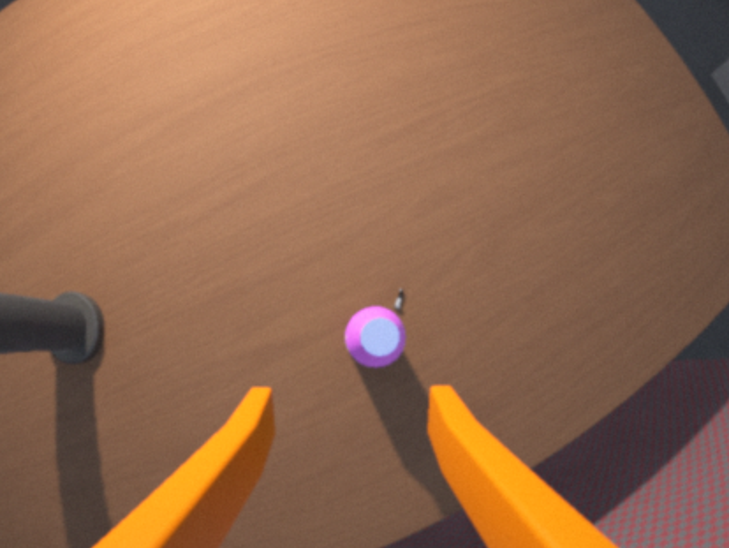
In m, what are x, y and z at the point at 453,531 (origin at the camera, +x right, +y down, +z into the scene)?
(0.199, 0.568, 0.805)

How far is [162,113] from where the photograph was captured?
49.4 centimetres

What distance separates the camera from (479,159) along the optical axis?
1.653ft

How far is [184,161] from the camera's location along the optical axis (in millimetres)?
484

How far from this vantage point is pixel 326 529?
1.389 ft

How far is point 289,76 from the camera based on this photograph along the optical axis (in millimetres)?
510

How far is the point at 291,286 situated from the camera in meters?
0.467

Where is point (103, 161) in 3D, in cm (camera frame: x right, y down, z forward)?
(-35.1, -14.8, 47.9)

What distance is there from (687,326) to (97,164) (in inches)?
33.61

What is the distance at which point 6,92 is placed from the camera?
49.0cm

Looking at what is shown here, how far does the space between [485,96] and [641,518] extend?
2.300 feet

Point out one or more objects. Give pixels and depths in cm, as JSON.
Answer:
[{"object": "bottle", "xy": [375, 337], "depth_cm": 32.8}]

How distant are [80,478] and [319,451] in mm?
318

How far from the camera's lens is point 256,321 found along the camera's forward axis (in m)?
0.458

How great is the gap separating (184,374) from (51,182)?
336 mm
